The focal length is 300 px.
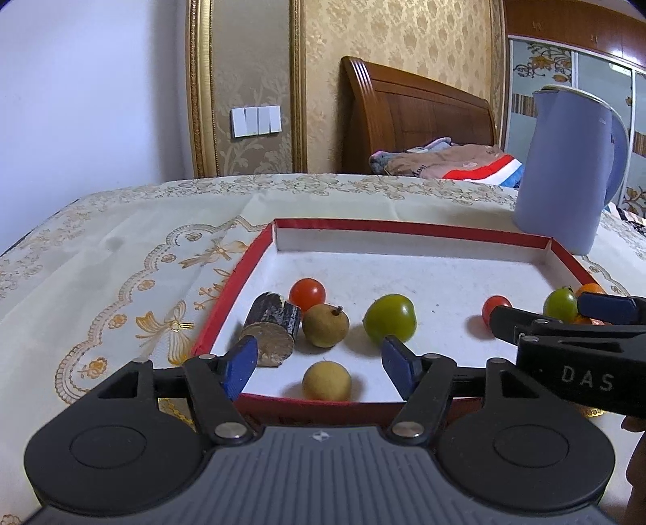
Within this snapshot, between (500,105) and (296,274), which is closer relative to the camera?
(296,274)

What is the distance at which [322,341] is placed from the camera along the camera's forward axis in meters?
0.187

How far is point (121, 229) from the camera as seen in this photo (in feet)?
1.207

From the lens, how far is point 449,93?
1.504 m

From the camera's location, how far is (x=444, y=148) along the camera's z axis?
133.9cm

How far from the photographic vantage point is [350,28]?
95.3 centimetres

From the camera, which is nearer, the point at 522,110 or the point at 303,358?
the point at 303,358

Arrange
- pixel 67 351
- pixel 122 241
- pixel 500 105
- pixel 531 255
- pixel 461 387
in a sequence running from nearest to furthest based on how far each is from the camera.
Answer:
1. pixel 461 387
2. pixel 67 351
3. pixel 531 255
4. pixel 122 241
5. pixel 500 105

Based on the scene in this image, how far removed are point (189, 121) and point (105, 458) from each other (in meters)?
0.850

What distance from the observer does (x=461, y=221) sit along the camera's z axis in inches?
15.27

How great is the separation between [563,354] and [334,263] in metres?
0.219

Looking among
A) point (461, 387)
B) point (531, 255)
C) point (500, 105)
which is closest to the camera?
point (461, 387)

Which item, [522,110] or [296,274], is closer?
[296,274]

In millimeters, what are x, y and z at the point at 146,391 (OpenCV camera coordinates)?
(-50, 36, 72)

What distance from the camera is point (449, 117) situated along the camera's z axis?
152.0 cm

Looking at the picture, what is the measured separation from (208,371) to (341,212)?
336 mm

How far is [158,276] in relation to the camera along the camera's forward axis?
268 mm

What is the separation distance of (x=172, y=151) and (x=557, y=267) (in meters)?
0.949

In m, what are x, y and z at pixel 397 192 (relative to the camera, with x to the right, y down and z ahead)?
(0.127, -0.126, 0.479)

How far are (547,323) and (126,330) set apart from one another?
0.896 feet

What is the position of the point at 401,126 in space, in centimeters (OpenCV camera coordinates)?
(36.6, -63.9, 121.7)

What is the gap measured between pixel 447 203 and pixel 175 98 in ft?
2.593

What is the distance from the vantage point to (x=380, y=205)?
42.4cm
